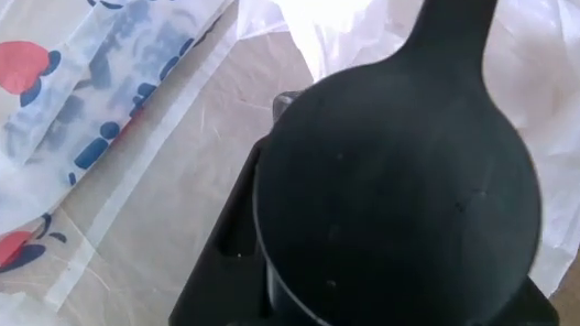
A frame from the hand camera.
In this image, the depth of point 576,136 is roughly 5 in.
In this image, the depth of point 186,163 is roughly 8 in.
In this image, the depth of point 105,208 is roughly 7 in.
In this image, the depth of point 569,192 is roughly 5 in.
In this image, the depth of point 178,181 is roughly 8 in.
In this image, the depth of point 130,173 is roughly 7 in.
